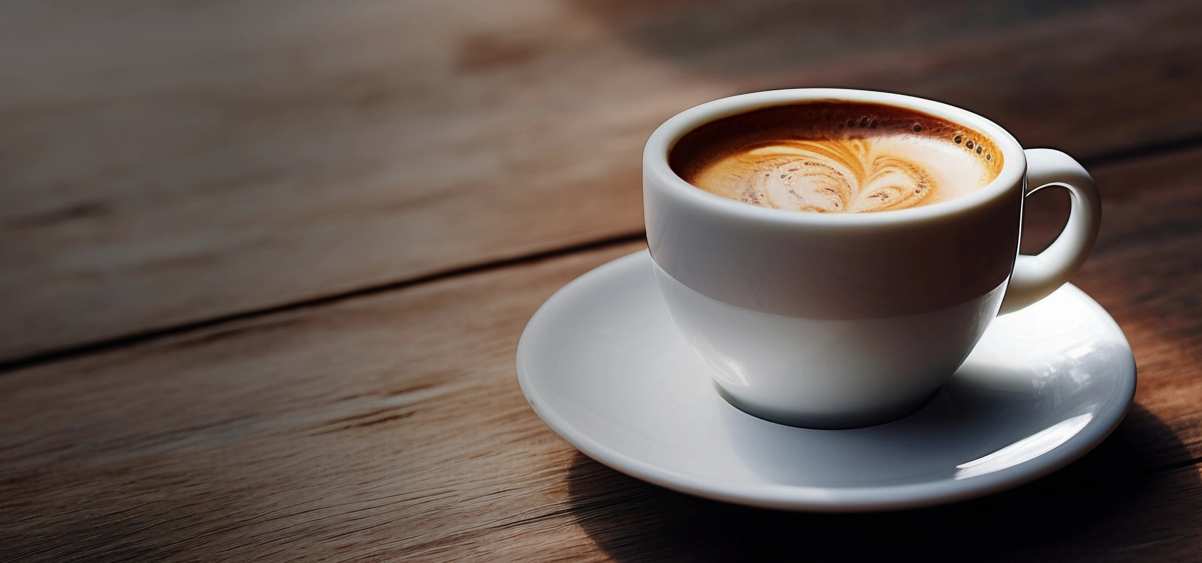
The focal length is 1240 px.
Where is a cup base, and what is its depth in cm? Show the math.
Position in the image: (827, 418)
Opposite edges: (719, 394), (921, 408)
Span in the image = sqrt((921 - 719)^2 + (408 - 394)^2) = 202 px
Real span ≈ 4.9 cm
Distance = focal length * real span / span in the image = 1240 * 4.9 / 202 = 30.1 cm
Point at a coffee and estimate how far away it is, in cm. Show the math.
Position in the image: (837, 159)
Opposite edges: (668, 156), (1000, 161)
Span in the image = sqrt((1000 - 668)^2 + (161 - 156)^2) = 332 px
Real span ≈ 8.7 cm
Distance = focal length * real span / span in the image = 1240 * 8.7 / 332 = 32.5 cm
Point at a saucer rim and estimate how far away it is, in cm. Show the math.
Position in the image: (815, 495)
Opposite edges: (526, 399), (1094, 446)
Span in the image = sqrt((1094 - 526)^2 + (446 - 399)^2) = 570 px
Real span ≈ 11.8 cm
Distance = focal length * real span / span in the image = 1240 * 11.8 / 570 = 25.7 cm
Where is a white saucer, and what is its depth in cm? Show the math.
Position in the image: (762, 462)
Opposite edges: (522, 390), (1118, 419)
Span in the image = sqrt((1118 - 522)^2 + (419 - 390)^2) = 597 px
Real span ≈ 14.3 cm
Distance = focal length * real span / span in the image = 1240 * 14.3 / 597 = 29.7 cm
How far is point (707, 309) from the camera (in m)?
0.292
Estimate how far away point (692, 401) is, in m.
0.311
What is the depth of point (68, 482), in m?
0.314
